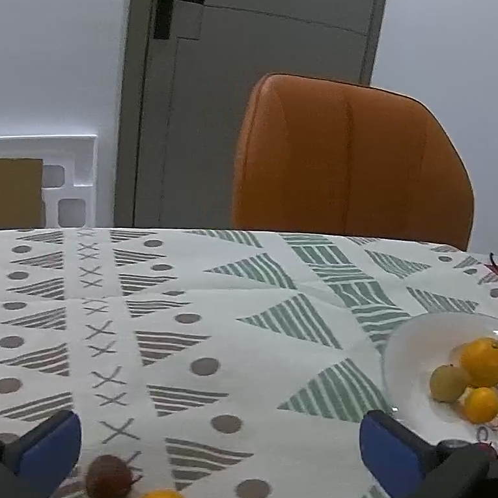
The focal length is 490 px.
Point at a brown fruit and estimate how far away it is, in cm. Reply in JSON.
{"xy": [106, 482], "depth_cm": 20.8}
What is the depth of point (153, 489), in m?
0.228
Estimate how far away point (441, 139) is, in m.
0.776
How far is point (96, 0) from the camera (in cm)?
128.8
